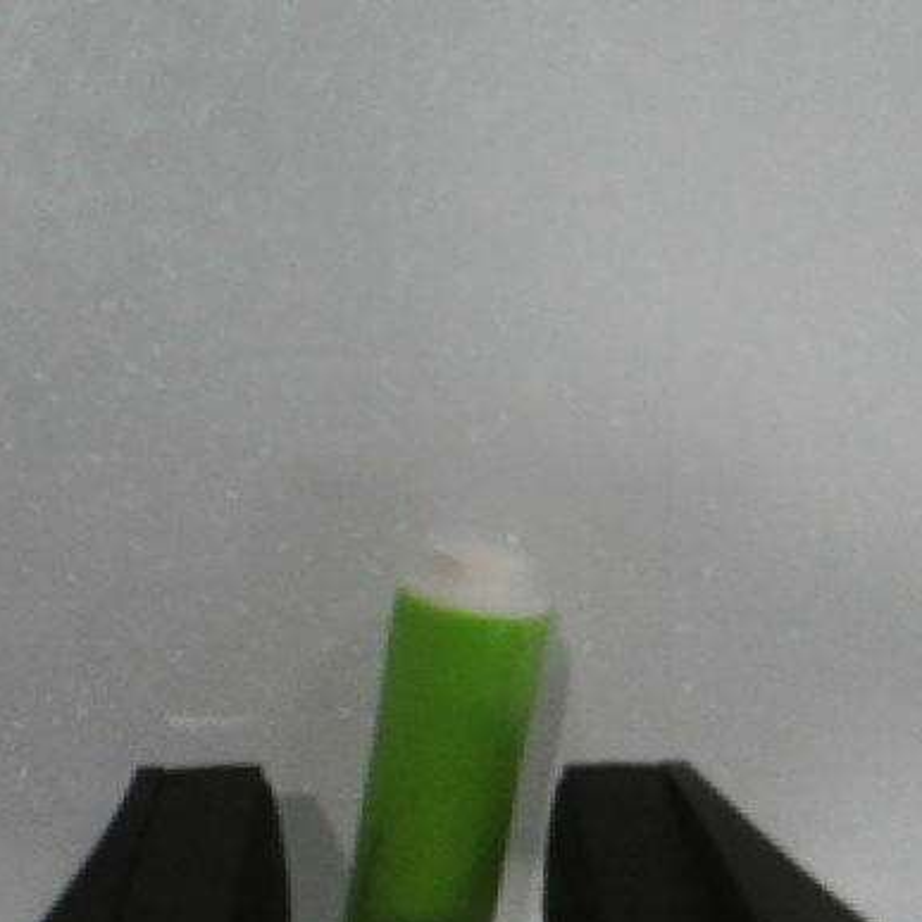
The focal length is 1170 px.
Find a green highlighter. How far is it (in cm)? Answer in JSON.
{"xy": [472, 620], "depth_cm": 10.9}
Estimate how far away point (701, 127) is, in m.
0.118
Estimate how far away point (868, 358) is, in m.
0.120
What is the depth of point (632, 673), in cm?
12.4
